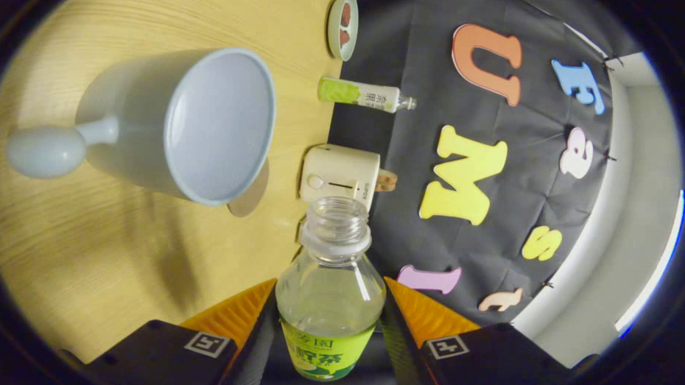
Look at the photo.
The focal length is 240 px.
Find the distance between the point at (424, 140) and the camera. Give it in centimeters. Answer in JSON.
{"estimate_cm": 67.4}
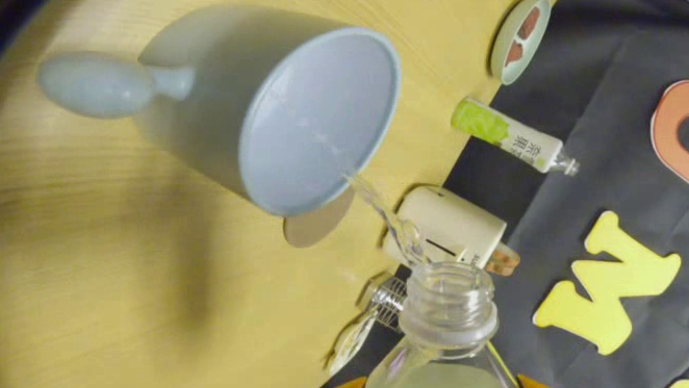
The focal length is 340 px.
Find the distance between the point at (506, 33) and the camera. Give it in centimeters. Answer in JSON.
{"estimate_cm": 40.2}
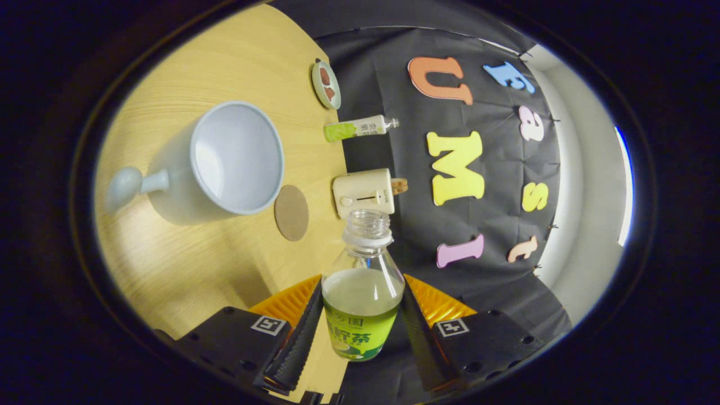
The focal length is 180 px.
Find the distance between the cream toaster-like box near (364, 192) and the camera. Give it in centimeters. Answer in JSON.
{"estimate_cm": 45.8}
